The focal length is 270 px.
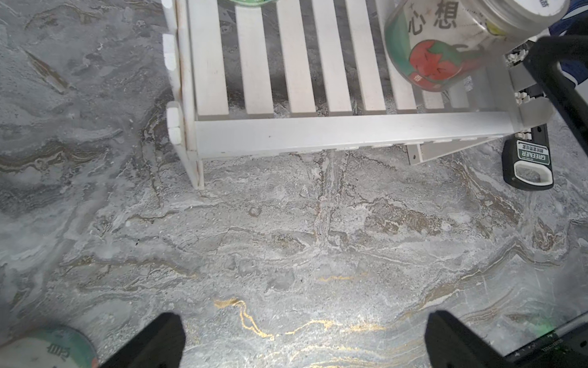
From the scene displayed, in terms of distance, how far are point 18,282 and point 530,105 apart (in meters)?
0.47

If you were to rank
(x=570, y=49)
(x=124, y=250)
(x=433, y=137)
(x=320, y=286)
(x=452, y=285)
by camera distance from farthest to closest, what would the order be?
1. (x=452, y=285)
2. (x=320, y=286)
3. (x=124, y=250)
4. (x=433, y=137)
5. (x=570, y=49)

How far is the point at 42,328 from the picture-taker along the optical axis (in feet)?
0.77

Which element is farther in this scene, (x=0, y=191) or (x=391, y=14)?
(x=0, y=191)

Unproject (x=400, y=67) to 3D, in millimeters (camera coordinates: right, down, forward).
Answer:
(90, -92, 219)

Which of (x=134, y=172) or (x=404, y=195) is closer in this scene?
(x=134, y=172)

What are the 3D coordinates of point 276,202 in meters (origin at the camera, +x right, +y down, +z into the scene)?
(-0.020, 0.019, 0.312)

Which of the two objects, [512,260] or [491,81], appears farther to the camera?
[512,260]

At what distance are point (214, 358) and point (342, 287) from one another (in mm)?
151

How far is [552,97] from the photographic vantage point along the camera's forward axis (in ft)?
0.48

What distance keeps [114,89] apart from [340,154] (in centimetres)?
26.0

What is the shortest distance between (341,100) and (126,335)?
27.4cm

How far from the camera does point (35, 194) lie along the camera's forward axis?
25.5cm

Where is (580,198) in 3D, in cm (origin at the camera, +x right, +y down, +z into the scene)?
(51.0, 2.4, 45.3)

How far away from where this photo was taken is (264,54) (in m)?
0.19

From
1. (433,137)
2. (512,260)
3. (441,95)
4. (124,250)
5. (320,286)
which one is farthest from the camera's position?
(512,260)

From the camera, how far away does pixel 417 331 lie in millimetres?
332

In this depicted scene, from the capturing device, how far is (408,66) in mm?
212

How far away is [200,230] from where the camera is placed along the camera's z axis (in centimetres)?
28.6

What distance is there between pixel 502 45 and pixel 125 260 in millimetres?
351

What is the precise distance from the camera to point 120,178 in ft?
0.90

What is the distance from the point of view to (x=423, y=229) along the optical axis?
0.36 m

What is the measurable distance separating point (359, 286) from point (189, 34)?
29.3 cm
